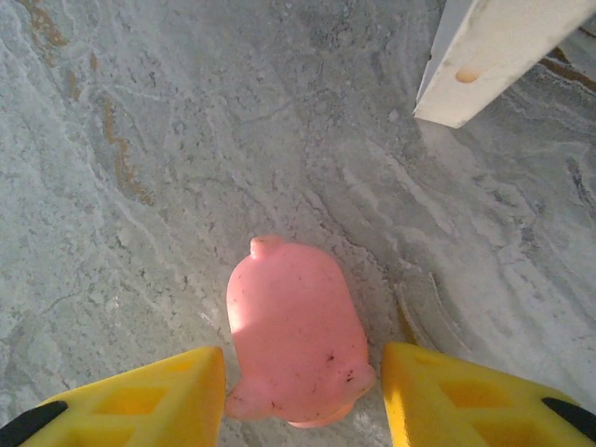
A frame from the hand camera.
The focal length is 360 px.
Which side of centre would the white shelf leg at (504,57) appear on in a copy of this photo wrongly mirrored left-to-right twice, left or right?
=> Right
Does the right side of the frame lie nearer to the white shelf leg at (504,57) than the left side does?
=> Yes
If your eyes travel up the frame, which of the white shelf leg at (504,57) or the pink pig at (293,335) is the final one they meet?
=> The white shelf leg
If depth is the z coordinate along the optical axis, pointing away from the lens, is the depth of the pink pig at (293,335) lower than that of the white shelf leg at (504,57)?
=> No
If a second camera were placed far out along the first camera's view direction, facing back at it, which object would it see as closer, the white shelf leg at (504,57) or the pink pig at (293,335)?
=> The pink pig
